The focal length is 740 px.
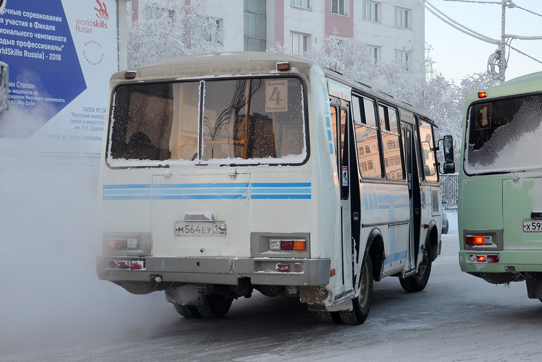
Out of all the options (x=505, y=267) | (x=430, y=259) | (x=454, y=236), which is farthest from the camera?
(x=454, y=236)

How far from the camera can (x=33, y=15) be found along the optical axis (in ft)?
45.7

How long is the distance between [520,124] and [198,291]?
4297 mm

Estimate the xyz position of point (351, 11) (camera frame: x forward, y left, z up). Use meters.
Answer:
(43.44, -4.71, 9.97)

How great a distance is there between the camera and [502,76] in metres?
30.9

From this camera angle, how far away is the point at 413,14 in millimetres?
47219

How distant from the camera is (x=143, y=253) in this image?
741 cm

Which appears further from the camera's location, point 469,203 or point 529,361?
point 469,203

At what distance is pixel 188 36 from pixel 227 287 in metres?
21.4

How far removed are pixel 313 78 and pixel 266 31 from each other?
33735 millimetres

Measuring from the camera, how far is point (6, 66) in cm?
764

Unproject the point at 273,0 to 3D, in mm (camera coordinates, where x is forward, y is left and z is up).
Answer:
(39656, -158, 9681)

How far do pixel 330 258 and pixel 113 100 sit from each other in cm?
282

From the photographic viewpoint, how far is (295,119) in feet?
23.6

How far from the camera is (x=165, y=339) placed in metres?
7.67

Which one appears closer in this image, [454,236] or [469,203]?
[469,203]

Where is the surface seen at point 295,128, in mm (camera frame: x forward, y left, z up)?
(7168, -239, 510)

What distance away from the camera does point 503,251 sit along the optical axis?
8602 millimetres

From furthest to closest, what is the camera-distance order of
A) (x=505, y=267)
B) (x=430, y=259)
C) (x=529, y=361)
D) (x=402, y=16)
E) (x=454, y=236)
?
(x=402, y=16)
(x=454, y=236)
(x=430, y=259)
(x=505, y=267)
(x=529, y=361)

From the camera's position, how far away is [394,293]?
38.1ft

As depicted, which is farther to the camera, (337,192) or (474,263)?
(474,263)

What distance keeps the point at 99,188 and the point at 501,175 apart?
4684 millimetres

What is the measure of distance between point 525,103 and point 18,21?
9.34 m
